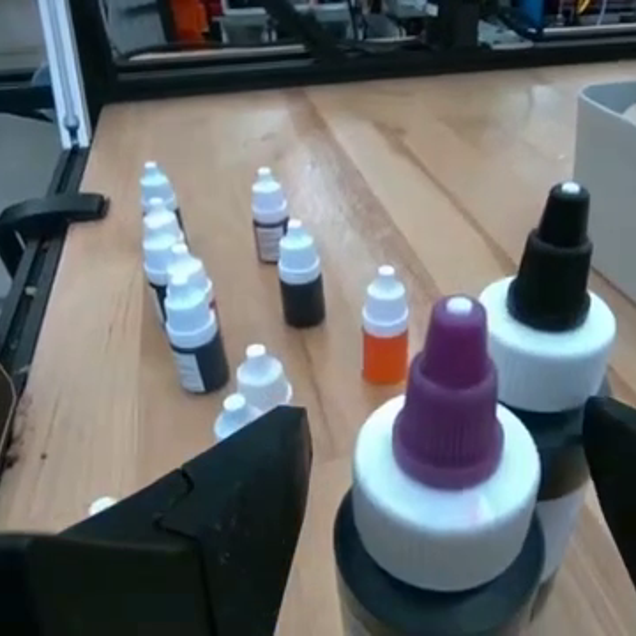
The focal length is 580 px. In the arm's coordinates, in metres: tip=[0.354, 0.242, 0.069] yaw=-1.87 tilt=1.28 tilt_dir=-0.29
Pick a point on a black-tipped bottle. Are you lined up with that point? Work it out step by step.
Black-tipped bottle: at (552, 320)
Spot straight below the gripper: (446, 620)
Offset right in the picture ≈ 0.018 m
Offset up in the picture ≈ 0.003 m
Picture right, in the arm's axes = (cos(yaw), sin(yaw)) = (cos(-1.87), sin(-1.87)) = (-0.295, -0.956)
Picture up, in the arm's axes = (-sin(yaw), cos(yaw)) = (0.956, -0.295)
Move = offset right × picture right + offset up × picture up = 0.018 × (-0.295, -0.956) + 0.003 × (0.956, -0.295) = (-0.002, -0.018) m
Goal = tip + move = (0.354, 0.242) + (-0.002, -0.018) = (0.352, 0.224) m
Length of the move = √((-0.002)² + (-0.018)²) = 0.018 m
Lined up (within 0.02 m)? 0.018 < 0.02, so yes
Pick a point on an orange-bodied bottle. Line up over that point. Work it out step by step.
Orange-bodied bottle: at (386, 294)
Spot straight below the gripper: (446, 620)
Offset right in the picture ≈ -0.016 m
Offset up in the picture ≈ 0.099 m
Picture right, in the arm's axes = (cos(yaw), sin(yaw)) = (cos(-1.87), sin(-1.87)) = (-0.295, -0.956)
Picture up, in the arm's axes = (-sin(yaw), cos(yaw)) = (0.956, -0.295)
Move = offset right × picture right + offset up × picture up = -0.016 × (-0.295, -0.956) + 0.099 × (0.956, -0.295) = (0.099, -0.014) m
Goal = tip + move = (0.354, 0.242) + (0.099, -0.014) = (0.453, 0.228) m
Length of the move = √(0.099² + (-0.014)²) = 0.100 m
Lined up before the move (within 0.02 m)? 0.100 ≥ 0.02, so no
